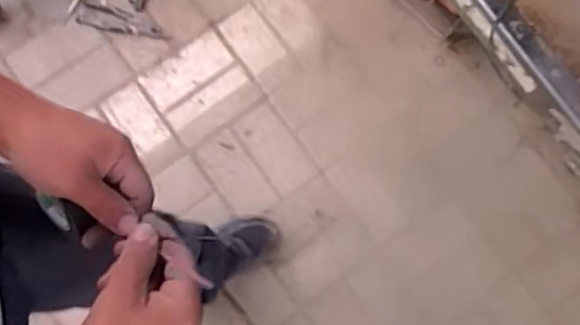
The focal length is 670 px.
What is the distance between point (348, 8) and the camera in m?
1.469

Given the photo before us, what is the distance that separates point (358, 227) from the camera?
1.367m

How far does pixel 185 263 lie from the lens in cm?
46.3

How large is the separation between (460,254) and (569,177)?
0.946ft

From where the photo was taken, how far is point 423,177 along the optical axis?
1.369 metres

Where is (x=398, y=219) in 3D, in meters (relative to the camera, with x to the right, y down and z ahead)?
(0.221, 0.116, 1.363)

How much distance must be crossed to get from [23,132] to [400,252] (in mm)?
999

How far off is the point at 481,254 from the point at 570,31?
0.468 m

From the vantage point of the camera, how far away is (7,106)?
1.489 feet

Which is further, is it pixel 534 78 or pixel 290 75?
pixel 290 75

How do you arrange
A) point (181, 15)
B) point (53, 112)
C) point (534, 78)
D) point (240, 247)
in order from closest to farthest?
point (53, 112), point (534, 78), point (240, 247), point (181, 15)

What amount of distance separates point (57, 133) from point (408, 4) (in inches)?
43.18

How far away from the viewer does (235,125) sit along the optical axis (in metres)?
1.397

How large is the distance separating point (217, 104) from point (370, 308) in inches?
20.58

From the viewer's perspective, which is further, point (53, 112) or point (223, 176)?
point (223, 176)

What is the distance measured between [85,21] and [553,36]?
937 millimetres

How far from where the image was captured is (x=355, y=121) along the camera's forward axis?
139.7 cm

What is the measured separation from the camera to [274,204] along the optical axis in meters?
1.377

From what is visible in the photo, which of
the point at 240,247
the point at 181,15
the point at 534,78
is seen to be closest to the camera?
the point at 534,78

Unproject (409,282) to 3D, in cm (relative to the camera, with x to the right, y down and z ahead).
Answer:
(23.9, 24.0, 133.9)

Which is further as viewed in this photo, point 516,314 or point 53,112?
point 516,314

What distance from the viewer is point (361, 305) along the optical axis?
4.410ft

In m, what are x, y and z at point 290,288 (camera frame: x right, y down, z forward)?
(0.001, 0.254, 1.356)
